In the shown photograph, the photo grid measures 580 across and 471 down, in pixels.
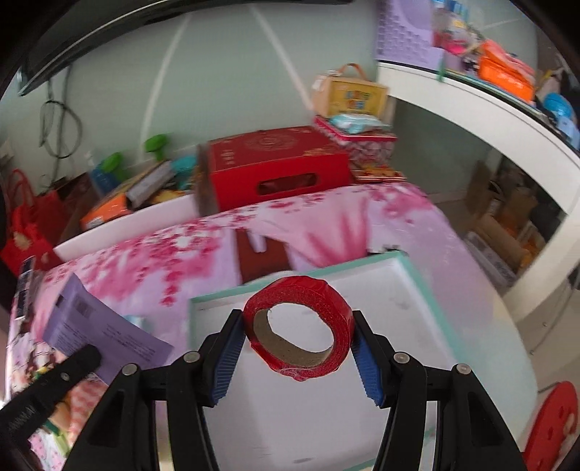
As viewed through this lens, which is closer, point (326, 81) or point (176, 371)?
point (176, 371)

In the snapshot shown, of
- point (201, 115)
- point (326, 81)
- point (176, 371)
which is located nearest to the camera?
point (176, 371)

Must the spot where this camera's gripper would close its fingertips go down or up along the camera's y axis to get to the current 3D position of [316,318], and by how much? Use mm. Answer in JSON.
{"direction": "down", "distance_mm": 41}

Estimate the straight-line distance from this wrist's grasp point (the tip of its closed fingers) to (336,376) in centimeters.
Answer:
13.9

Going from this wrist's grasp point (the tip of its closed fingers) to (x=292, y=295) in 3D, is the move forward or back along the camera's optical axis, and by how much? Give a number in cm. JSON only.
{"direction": "back", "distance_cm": 3.1}

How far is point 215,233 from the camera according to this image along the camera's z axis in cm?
36.7

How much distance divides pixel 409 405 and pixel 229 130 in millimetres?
730

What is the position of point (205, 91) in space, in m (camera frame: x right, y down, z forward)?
(-0.252, -0.471, 0.474)

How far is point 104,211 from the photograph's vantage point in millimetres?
351

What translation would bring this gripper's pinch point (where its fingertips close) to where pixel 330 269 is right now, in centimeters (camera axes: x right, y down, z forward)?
(4.6, -1.9, 15.5)

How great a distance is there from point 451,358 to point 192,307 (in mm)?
332

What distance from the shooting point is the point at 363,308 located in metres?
0.27

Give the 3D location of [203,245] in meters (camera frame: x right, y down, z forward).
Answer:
(-0.150, -0.017, 0.351)

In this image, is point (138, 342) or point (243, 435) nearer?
point (138, 342)

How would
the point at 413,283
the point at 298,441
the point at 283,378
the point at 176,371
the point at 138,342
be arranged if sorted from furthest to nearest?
the point at 413,283 → the point at 283,378 → the point at 298,441 → the point at 138,342 → the point at 176,371

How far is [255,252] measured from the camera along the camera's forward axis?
1.112ft

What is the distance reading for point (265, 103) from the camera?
1.851 feet

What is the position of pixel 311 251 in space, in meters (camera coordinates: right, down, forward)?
(0.026, -0.006, 0.338)

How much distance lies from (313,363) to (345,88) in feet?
2.20

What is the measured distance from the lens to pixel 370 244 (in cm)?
34.6

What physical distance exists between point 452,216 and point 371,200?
3.659 feet

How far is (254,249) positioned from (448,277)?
320mm

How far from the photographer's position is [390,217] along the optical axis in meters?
0.39

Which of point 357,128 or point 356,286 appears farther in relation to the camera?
point 357,128

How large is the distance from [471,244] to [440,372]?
1.904 feet

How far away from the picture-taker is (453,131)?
2.725 ft

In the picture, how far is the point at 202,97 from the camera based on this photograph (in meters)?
0.48
